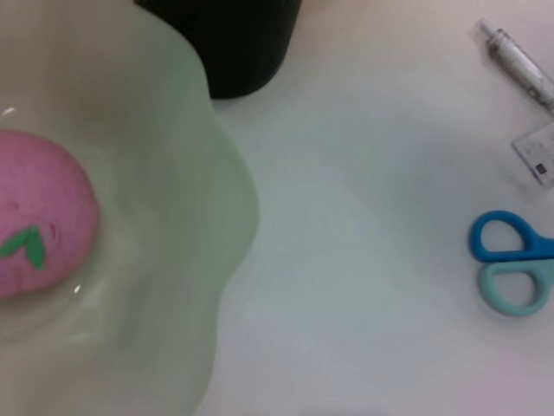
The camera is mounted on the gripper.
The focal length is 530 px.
Q1. the depth at the surface at (353,252)? Use a full sentence.
A1. The distance between the camera and the surface at (353,252) comes out to 26.0 cm.

Q2. Is the surface at (432,102) or the surface at (121,107) the nearer one? Answer in a sentence.
A2. When the surface at (432,102) and the surface at (121,107) are compared by distance to the camera, the closer is the surface at (121,107).

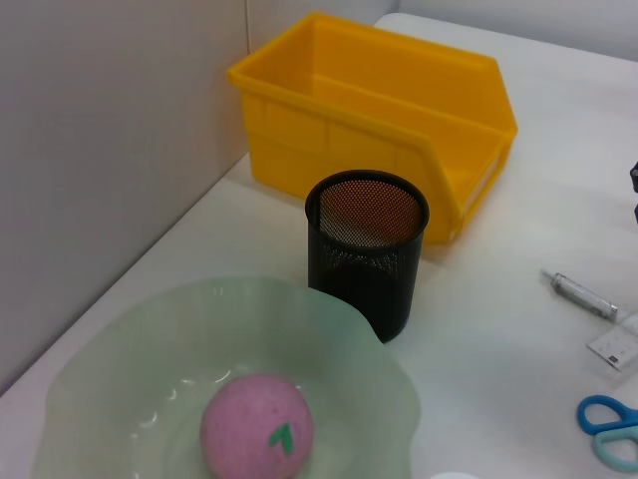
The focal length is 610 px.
Q3. the depth at the surface at (517,276)? Use a full sentence.
A3. The distance between the camera and the surface at (517,276) comes out to 50.7 cm.

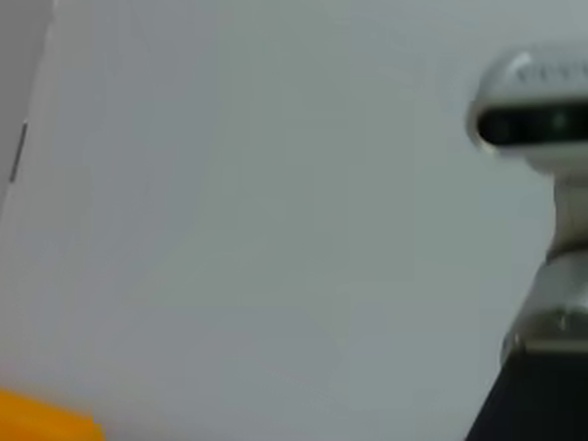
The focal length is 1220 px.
Q4. the depth at the surface at (474,164)? Use a full sentence.
A4. The distance between the camera and the surface at (474,164) comes out to 83.5 cm.

